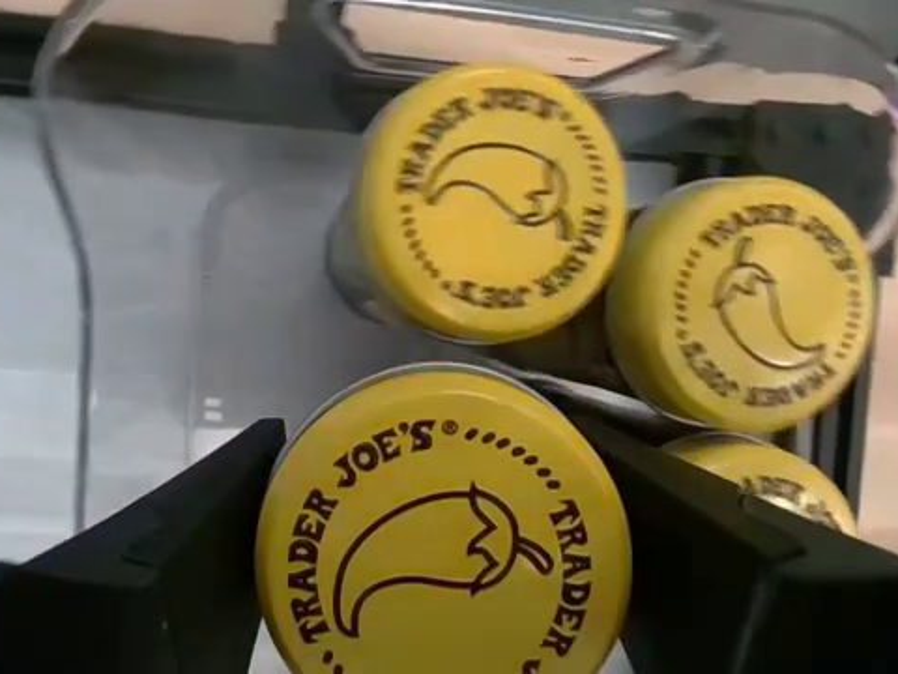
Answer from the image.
How wide does the hand have to open to take the yellow-lid jar at pixel column 477, row 233?
A) 0.049 m
B) 0.014 m
C) 0.021 m
D) 0.032 m
Answer: A
dist the yellow-lidded jar at pixel column 444, row 536 to the yellow-lid jar at pixel column 477, row 233?
A) 0.085 m
B) 0.055 m
Answer: B
Please report the distance between the lens and the yellow-lidded jar at pixel column 444, row 536.
A) 0.017 m
B) 0.073 m
C) 0.036 m
D) 0.151 m
Answer: B
What's the camera depth reading for the yellow-lid jar at pixel column 477, row 233?
A) 0.107 m
B) 0.053 m
Answer: A
